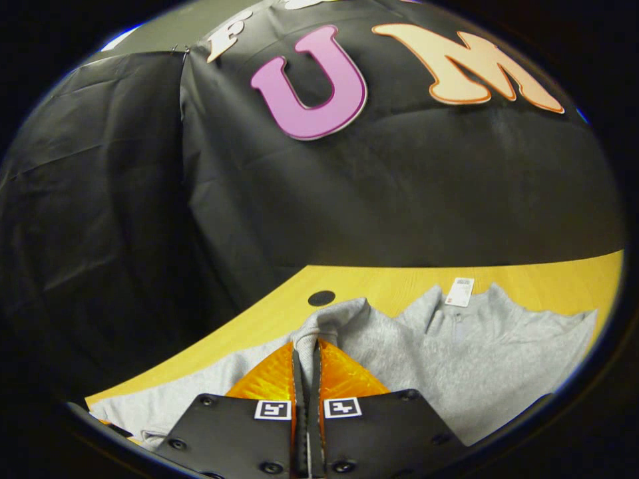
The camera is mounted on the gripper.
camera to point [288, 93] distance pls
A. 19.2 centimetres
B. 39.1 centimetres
B. 39.1 centimetres
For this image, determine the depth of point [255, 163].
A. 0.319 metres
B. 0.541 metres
B. 0.541 metres
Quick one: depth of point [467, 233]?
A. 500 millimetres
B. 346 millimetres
B. 346 millimetres
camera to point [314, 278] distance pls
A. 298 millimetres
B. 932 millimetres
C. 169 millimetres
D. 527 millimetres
D. 527 millimetres
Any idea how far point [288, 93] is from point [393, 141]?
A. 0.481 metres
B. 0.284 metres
B. 0.284 metres
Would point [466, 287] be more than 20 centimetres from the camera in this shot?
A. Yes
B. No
A. Yes
